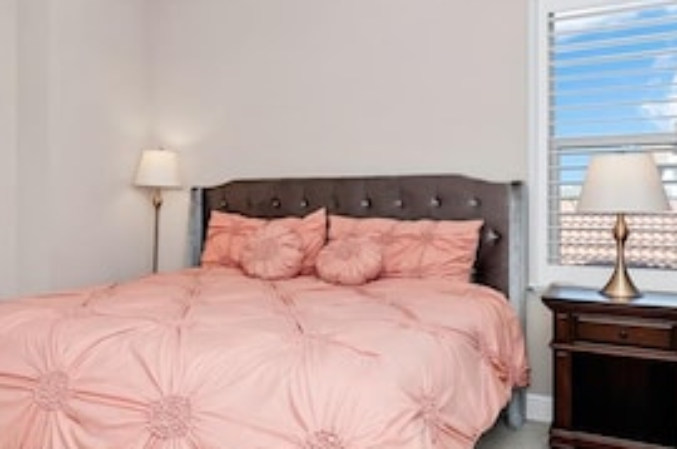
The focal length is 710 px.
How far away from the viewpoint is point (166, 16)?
4.97 m

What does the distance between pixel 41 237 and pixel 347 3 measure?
2.37 metres

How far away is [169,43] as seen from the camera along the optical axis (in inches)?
196

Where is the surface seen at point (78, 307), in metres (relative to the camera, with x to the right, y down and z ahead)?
(-1.03, 0.33, 2.67)

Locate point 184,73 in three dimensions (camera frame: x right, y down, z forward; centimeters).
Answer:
(-112, -108, 492)

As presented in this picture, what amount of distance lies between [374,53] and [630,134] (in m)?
1.42

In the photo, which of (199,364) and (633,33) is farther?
(633,33)

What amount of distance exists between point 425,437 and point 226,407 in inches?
20.9

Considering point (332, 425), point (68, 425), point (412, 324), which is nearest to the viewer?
point (332, 425)

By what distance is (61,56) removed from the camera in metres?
4.17

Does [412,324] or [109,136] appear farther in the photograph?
[109,136]

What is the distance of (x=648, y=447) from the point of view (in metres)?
3.25

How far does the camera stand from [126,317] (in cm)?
247

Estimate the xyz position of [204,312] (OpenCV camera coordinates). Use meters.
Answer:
(-0.52, 0.33, 2.65)

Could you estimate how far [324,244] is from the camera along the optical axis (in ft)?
13.4

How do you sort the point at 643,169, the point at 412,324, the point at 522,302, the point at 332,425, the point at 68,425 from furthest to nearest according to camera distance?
the point at 522,302
the point at 643,169
the point at 412,324
the point at 68,425
the point at 332,425

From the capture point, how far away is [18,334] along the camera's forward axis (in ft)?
7.88

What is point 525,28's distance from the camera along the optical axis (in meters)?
3.99

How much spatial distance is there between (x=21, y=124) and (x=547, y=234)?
3.14 meters

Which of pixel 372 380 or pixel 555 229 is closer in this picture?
pixel 372 380

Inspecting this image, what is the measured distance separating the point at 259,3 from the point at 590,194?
8.05 ft

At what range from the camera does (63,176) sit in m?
4.20

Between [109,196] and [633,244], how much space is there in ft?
10.0
